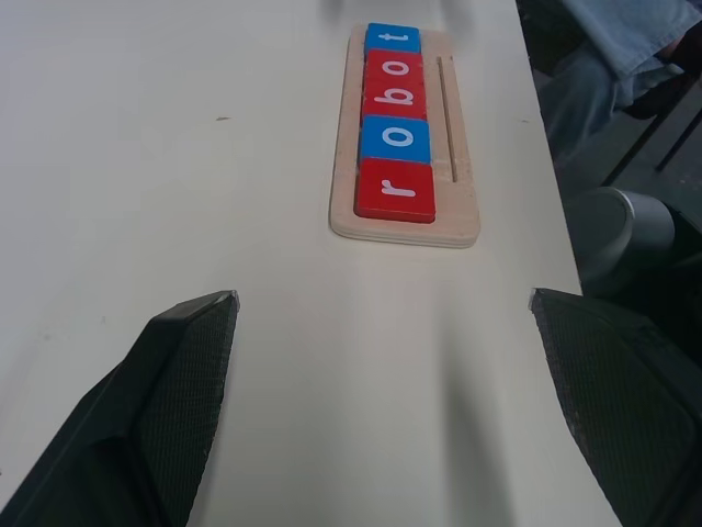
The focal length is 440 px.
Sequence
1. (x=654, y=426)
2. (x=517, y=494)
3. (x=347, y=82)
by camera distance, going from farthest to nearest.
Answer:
(x=347, y=82) > (x=517, y=494) > (x=654, y=426)

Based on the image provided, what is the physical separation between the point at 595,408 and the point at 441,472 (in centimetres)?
7.3

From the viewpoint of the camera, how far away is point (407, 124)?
21.5cm

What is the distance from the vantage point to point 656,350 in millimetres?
70

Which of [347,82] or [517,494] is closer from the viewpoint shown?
[517,494]

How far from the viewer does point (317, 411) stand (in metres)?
0.145

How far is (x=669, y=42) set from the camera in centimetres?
72.2

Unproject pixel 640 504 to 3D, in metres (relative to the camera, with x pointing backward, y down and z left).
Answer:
(-0.068, 0.038, -0.046)

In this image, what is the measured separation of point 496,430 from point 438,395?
0.022 m

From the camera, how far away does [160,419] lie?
0.065 m

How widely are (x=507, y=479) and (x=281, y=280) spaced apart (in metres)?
0.106

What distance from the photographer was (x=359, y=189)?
0.188 meters

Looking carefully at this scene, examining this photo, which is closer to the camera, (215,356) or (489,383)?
(215,356)

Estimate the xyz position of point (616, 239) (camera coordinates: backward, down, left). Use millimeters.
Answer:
(-353, -21, -219)

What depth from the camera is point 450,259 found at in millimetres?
189

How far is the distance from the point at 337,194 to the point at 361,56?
0.119m

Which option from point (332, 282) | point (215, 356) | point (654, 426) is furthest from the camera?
point (332, 282)

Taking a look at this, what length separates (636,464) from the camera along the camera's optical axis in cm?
6.9

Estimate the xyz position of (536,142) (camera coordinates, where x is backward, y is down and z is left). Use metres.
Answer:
(-0.241, -0.069, -0.104)

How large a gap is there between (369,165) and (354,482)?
0.129 metres

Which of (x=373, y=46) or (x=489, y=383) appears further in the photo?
(x=373, y=46)

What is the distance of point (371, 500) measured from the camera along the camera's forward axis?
0.131 m

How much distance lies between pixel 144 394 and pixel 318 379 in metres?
0.094
